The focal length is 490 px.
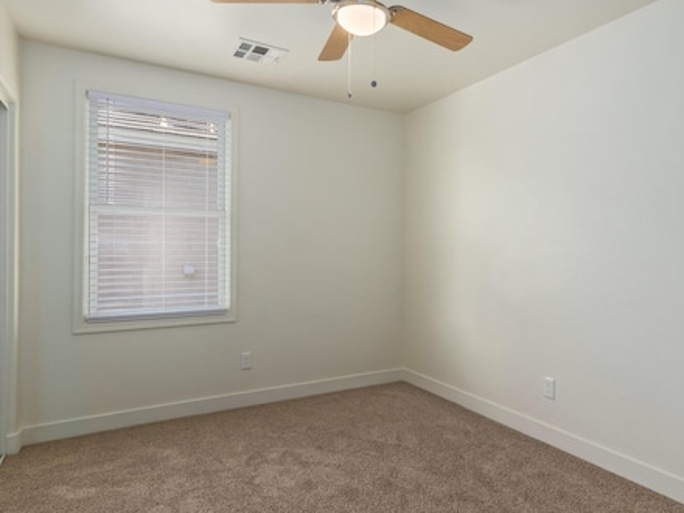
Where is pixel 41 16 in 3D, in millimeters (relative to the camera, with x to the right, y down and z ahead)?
(-1682, -1364, 2985)

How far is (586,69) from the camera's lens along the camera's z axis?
277 cm

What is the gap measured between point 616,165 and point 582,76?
0.61 metres

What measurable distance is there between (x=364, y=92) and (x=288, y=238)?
53.9 inches

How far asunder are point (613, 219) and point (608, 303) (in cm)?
49

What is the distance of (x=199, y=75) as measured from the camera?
3834 mm

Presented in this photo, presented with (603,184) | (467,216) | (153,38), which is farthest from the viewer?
(467,216)

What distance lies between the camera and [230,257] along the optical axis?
3.97 metres

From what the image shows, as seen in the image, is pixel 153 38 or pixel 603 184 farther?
pixel 153 38

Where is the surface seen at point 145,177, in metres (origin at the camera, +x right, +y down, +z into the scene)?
(-1.39, -0.57, 3.71)

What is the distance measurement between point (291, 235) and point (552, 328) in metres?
2.21

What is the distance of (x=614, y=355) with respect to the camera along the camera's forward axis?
2.63 meters

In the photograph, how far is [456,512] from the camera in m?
2.31

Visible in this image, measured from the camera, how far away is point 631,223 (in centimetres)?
254

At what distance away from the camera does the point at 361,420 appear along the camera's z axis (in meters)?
3.60

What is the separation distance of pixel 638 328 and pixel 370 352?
247 centimetres

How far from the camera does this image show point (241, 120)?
3.97 m

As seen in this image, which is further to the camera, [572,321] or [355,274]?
[355,274]

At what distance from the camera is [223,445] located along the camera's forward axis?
325 cm

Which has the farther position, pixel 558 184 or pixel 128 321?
pixel 128 321

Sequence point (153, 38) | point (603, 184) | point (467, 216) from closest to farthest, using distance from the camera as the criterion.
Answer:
point (603, 184) → point (153, 38) → point (467, 216)

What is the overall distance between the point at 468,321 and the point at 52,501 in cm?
278

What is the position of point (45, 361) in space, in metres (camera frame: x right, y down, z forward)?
(-1.91, 0.68, 3.47)
